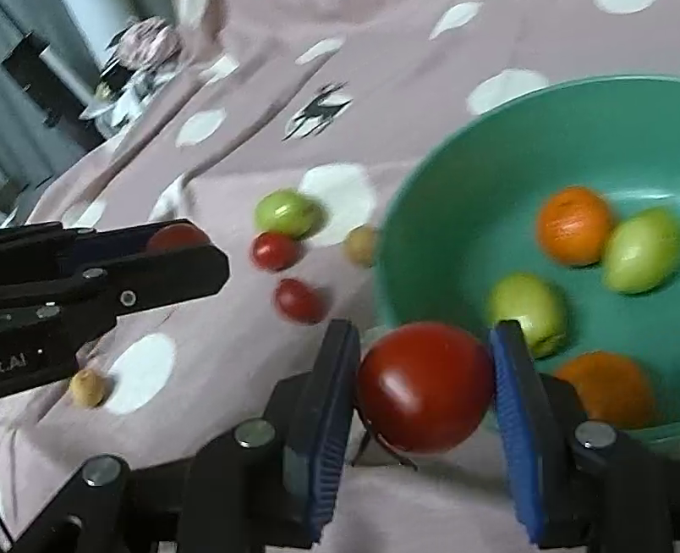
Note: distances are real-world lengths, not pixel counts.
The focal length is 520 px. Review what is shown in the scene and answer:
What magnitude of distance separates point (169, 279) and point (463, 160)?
16.9 centimetres

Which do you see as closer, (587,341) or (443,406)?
(443,406)

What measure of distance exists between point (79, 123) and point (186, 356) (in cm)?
142.0

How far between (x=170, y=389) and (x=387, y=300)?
0.671 ft

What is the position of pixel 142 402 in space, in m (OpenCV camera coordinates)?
(-0.141, 0.091, 0.343)

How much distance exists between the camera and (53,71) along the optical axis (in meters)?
1.327

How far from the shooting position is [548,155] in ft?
0.889

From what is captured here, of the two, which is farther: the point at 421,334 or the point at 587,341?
the point at 587,341

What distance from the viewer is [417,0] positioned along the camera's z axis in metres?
0.581

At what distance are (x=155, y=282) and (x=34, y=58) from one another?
5.086 feet

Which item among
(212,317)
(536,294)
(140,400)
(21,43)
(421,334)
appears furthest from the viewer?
(21,43)

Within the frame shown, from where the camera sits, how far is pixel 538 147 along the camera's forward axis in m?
0.269

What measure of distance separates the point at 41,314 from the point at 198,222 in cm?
34.2

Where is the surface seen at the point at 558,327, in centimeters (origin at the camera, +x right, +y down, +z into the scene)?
(9.9, 2.5, 22.3)

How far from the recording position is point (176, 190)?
18.17 inches

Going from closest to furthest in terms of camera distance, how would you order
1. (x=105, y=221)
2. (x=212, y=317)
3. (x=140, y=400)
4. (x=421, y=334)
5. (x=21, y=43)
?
1. (x=421, y=334)
2. (x=140, y=400)
3. (x=212, y=317)
4. (x=105, y=221)
5. (x=21, y=43)

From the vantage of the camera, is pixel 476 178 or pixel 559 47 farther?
pixel 559 47

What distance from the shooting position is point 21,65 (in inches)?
49.50

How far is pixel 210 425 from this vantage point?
30.3 cm

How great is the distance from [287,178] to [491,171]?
0.186 metres

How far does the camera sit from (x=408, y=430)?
0.349 feet

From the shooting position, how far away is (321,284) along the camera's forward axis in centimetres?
34.8

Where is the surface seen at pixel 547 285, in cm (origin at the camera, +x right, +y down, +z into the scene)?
(9.8, 0.6, 23.2)
